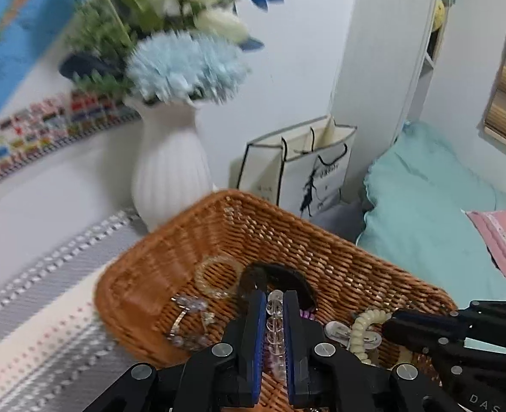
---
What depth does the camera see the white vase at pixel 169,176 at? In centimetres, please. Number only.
24

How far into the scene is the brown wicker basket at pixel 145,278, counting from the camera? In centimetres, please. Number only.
21

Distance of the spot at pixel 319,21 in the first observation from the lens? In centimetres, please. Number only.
46

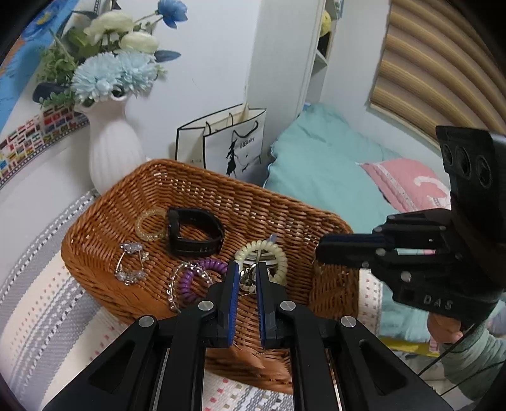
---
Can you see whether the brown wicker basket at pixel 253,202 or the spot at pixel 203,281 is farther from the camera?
brown wicker basket at pixel 253,202

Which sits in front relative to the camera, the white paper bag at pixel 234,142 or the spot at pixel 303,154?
spot at pixel 303,154

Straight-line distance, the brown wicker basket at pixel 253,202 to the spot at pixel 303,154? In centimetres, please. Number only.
22

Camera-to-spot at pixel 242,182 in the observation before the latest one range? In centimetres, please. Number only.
50

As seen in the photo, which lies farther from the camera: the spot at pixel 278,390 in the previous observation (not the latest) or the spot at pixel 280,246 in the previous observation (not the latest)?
spot at pixel 280,246 in the previous observation (not the latest)

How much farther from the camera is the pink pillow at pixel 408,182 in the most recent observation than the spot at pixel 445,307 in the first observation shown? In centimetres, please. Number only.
29

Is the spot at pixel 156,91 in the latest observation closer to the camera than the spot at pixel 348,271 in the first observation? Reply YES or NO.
NO.

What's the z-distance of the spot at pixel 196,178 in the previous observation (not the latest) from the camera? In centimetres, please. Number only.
26

